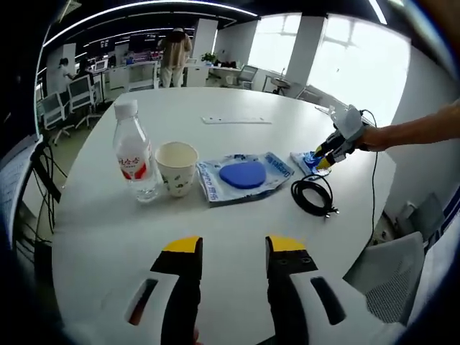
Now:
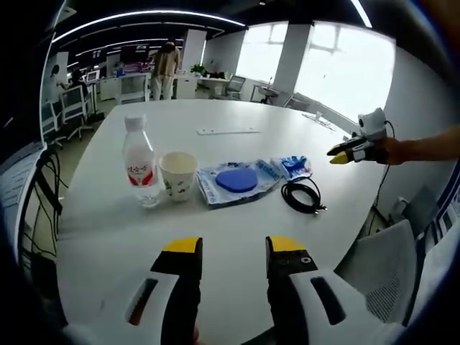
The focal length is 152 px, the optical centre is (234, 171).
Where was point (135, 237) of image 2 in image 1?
[129, 234]
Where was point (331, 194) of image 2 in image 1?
[343, 195]
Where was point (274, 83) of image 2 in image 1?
[286, 74]
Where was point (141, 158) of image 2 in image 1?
[134, 150]
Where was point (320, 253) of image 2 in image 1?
[327, 261]
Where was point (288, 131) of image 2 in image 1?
[300, 124]
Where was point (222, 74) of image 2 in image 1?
[234, 63]
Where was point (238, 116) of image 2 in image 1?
[248, 106]
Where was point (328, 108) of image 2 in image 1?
[341, 103]
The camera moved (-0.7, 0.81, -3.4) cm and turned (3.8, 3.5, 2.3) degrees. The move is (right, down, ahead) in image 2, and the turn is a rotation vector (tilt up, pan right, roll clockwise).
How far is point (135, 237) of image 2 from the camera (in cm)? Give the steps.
In image 1: (129, 234)
Lens distortion: too large to triangulate
Depth by eye ~ 20.2 cm
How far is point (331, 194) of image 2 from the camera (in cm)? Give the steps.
In image 1: (343, 195)
Lens distortion: too large to triangulate
Depth by eye ~ 40.9 cm
